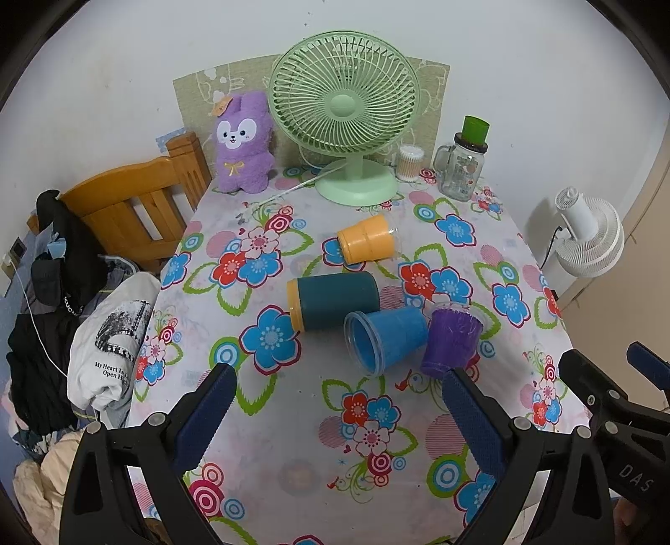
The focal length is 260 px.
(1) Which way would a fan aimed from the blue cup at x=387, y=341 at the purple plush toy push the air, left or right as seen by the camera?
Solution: left
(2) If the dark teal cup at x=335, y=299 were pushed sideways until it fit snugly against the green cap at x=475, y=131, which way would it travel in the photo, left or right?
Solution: right
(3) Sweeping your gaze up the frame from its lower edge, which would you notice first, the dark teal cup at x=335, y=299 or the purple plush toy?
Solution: the dark teal cup
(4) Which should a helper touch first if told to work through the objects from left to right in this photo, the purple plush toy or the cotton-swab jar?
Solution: the purple plush toy
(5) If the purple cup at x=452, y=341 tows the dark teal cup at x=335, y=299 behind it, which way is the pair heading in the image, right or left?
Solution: right
